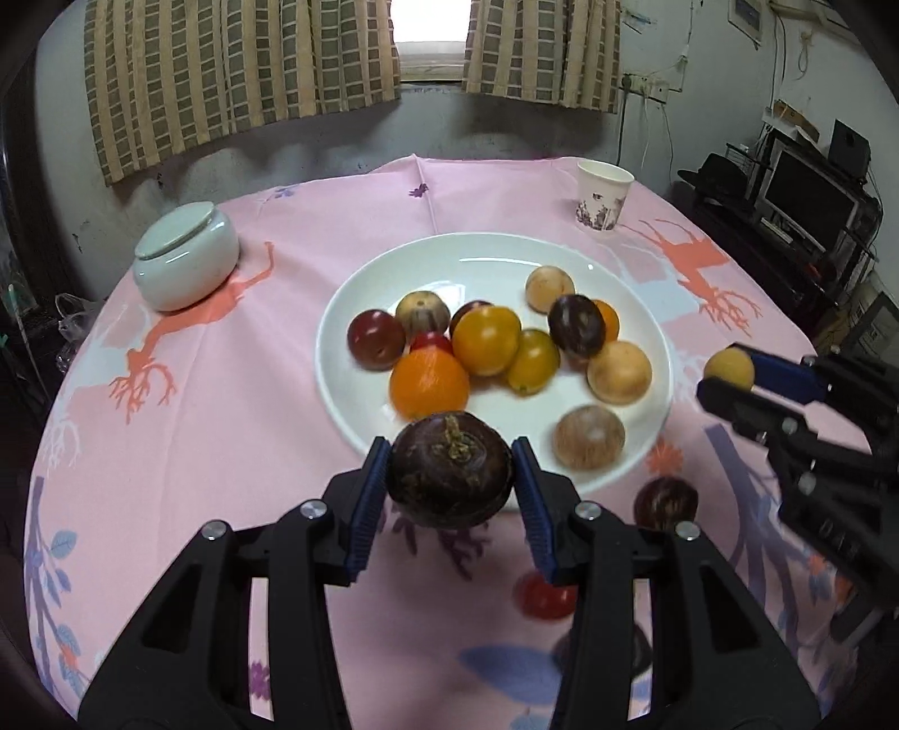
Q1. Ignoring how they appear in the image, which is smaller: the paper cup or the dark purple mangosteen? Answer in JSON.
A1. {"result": "dark purple mangosteen"}

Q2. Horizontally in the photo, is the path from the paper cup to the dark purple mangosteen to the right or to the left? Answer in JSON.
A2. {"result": "left"}

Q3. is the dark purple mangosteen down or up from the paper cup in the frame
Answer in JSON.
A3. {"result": "down"}

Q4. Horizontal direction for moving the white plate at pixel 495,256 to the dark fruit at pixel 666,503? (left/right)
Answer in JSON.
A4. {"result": "right"}

